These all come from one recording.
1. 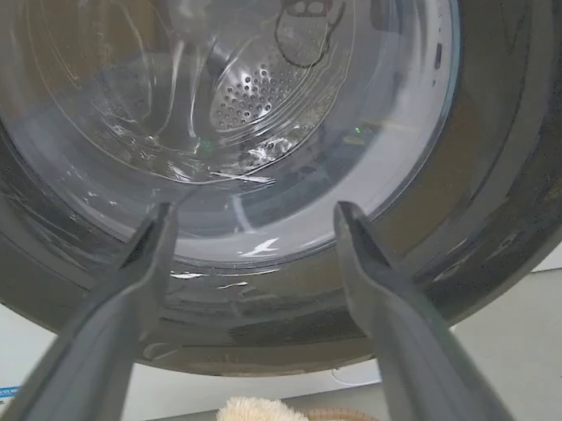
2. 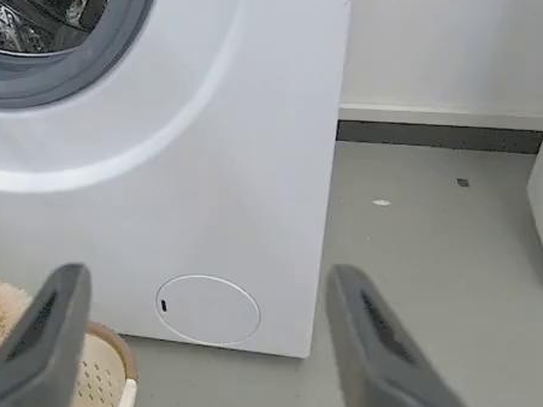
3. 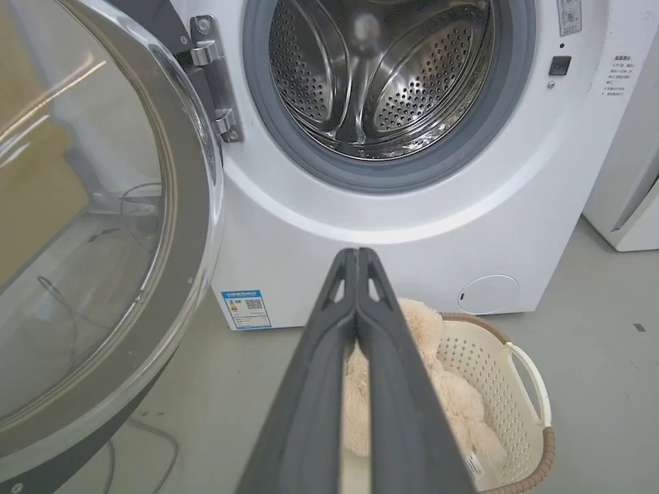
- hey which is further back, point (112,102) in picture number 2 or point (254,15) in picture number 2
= point (112,102) in picture number 2
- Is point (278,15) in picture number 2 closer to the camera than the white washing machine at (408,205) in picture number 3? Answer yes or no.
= Yes.
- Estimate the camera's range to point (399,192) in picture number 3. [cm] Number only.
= 49.1
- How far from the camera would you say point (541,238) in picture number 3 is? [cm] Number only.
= 51.1
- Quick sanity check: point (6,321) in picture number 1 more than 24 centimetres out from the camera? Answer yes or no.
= Yes.
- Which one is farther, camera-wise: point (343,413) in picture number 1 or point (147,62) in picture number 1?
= point (343,413) in picture number 1
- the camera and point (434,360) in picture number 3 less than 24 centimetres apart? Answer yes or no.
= No.
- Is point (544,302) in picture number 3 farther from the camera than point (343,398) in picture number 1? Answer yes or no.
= Yes.
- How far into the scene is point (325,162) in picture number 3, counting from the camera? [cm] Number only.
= 46.7
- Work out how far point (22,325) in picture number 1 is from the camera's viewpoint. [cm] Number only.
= 38.2
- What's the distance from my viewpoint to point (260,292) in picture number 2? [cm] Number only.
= 59.8
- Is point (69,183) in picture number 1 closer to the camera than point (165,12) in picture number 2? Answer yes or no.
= Yes.
